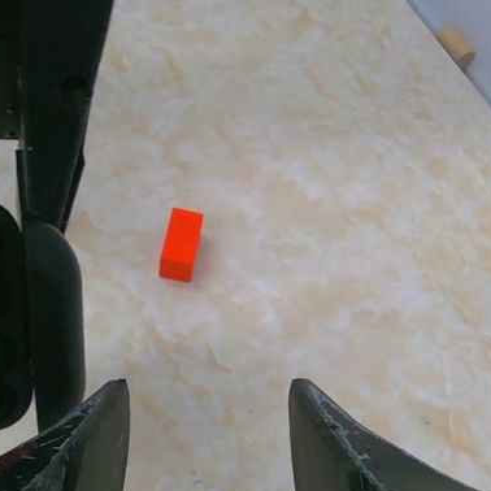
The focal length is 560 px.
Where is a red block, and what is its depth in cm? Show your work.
Pixel: (182, 243)
Edge pixels: (174, 279), (188, 209)
Apparent size = √((188 − 174)² + (279 − 209)²) = 71 px
True size ≈ 5.6 cm
Depth = focal length × true size / apparent size = 560 × 5.6 / 71 = 44.2 cm
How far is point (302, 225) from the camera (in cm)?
47.9
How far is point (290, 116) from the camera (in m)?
0.545
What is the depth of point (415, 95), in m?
0.595
